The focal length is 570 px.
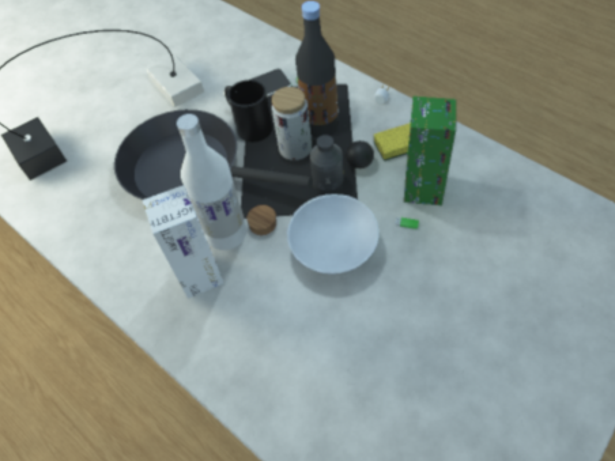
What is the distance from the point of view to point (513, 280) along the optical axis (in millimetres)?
987

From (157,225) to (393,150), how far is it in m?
0.500

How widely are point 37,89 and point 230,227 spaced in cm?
66.4

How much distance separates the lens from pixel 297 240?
40.95 inches

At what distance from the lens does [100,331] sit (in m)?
1.707

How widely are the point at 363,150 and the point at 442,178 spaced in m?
0.170

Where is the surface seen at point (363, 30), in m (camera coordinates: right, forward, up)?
(0.235, 2.330, 0.840)

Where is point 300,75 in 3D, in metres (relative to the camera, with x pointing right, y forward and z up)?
(-0.015, 1.061, 0.292)

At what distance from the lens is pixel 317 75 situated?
1.042m

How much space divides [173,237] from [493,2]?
6.800ft

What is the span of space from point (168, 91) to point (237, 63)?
0.612 feet

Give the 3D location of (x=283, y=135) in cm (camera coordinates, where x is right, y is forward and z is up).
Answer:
(-4.6, 109.9, 18.4)

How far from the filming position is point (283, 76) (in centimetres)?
128.6

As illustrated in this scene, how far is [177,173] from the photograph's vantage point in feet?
3.828

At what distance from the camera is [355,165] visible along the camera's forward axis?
1108mm

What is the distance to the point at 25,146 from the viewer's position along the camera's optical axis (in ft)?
3.837

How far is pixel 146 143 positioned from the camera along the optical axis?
3.954ft
